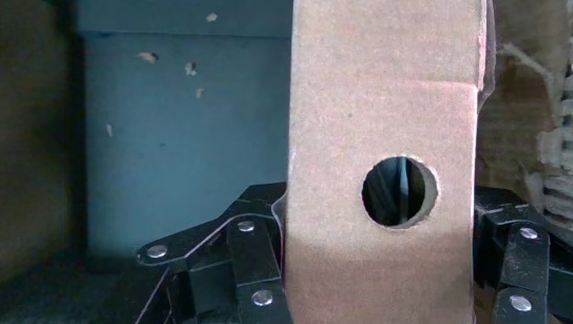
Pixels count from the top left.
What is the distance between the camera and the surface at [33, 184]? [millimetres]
358 millimetres.
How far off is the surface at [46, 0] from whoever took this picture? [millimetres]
355 millimetres.
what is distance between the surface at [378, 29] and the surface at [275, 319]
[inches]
3.0 inches.
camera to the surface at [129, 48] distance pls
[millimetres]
342 millimetres.
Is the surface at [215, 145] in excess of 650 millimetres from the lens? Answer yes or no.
No.
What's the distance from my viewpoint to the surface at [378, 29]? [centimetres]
12.0 centimetres.
